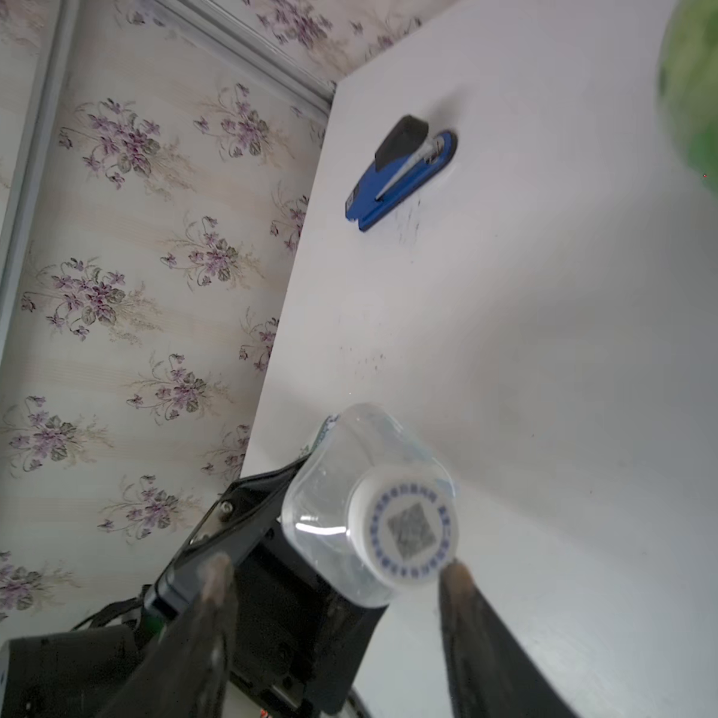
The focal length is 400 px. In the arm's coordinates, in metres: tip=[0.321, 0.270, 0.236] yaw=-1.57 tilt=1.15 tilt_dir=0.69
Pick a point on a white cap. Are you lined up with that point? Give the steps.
White cap: pixel (408, 528)
Where the gripper would land if it went straight down: (678, 539)
Error right in the image ≈ -0.003 m
Error up in the image ≈ 0.011 m
Image right, in the arm's axes = (cos(yaw), sin(yaw)) = (cos(-1.57), sin(-1.57)) = (0.001, -1.000)
Image up, in the arm's axes = (-sin(yaw), cos(yaw)) = (1.000, 0.001)
Move = error right × image right + error up × image up = -0.003 × (0.001, -1.000) + 0.011 × (1.000, 0.001) = (0.011, 0.003) m
Goal = tip + move = (0.321, 0.270) + (0.011, 0.003) = (0.332, 0.273) m
Length of the move = √(0.011² + 0.003²) = 0.011 m
Lined up (within 0.02 m)? 0.011 < 0.02, so yes
